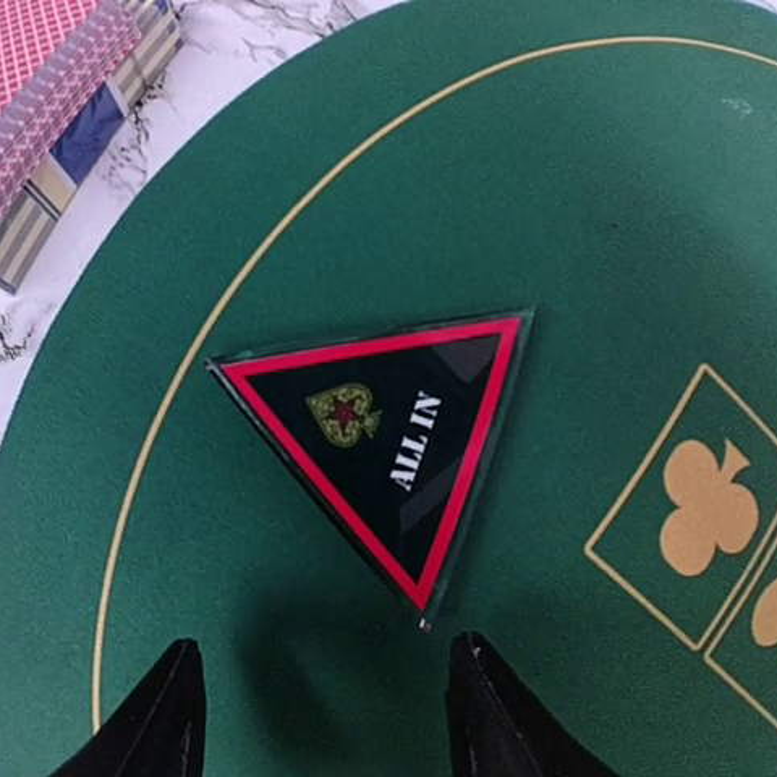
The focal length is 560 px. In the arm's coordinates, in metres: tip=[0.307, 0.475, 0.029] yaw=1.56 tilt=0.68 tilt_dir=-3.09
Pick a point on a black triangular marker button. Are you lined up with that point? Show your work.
Black triangular marker button: pixel (384, 424)
Where the gripper would land, going straight down: (330, 649)
Gap right in the image: about 0.012 m
Gap up in the image: about 0.046 m
Image right, in the arm's axes = (cos(yaw), sin(yaw)) = (cos(1.56), sin(1.56)) = (0.011, 1.000)
Image up, in the arm's axes = (-sin(yaw), cos(yaw)) = (-1.000, 0.011)
Move = gap right * image right + gap up * image up = 0.012 * (0.011, 1.000) + 0.046 * (-1.000, 0.011) = (-0.046, 0.013) m
Target = tip + move = (0.307, 0.475) + (-0.046, 0.013) = (0.261, 0.488) m
Length of the move = sqrt((-0.046)^2 + 0.013^2) = 0.048 m
Lined up (within 0.02 m)? 0.048 >= 0.02, so no
